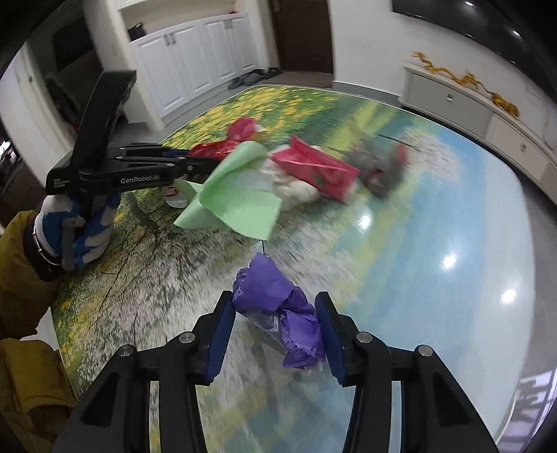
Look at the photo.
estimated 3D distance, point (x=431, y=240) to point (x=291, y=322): 137 mm
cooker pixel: Not in the image
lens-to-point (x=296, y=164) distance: 163 mm
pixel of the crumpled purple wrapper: (x=279, y=314)
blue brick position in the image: Blue brick not found
